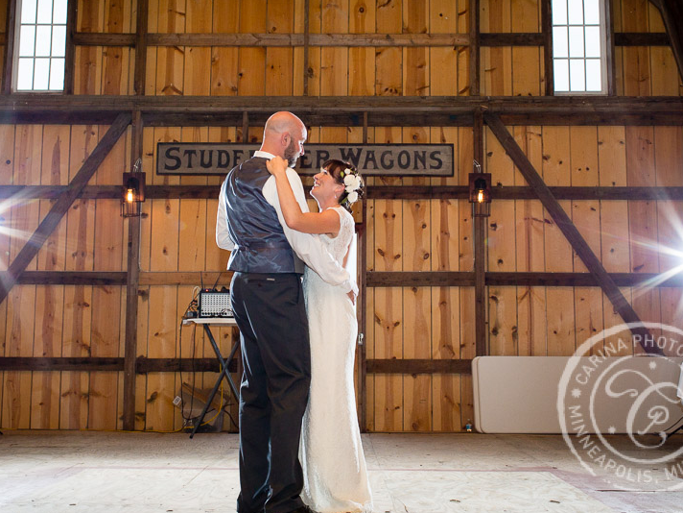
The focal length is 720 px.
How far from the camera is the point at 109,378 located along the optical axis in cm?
667

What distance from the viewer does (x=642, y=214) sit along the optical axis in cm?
698

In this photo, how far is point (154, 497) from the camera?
3604 millimetres

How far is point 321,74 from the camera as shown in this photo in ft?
23.0

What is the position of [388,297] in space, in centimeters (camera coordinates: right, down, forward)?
(45, 38, 682)

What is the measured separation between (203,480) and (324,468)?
1315 mm

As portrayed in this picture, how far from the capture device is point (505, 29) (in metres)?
7.11

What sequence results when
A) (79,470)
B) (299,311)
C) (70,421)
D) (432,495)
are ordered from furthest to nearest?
(70,421) → (79,470) → (432,495) → (299,311)

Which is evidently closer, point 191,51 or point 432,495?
point 432,495

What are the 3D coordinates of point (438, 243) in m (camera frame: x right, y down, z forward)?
(0.93, -0.12, 6.89)

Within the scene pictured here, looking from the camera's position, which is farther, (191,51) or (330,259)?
(191,51)

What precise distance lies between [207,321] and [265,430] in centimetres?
295

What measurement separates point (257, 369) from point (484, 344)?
4.06 metres

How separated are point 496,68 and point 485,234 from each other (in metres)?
1.66

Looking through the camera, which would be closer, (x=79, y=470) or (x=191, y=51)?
(x=79, y=470)

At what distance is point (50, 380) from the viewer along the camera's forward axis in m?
6.67

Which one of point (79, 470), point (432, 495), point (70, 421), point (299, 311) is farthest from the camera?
point (70, 421)

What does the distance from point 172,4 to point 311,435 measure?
5344 mm

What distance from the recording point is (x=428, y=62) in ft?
23.2

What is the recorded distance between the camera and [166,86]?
693cm

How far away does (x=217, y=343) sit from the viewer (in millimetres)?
6704

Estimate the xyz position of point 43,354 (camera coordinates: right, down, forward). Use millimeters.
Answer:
(-2788, 920, 6685)

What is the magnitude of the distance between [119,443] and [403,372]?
259 cm
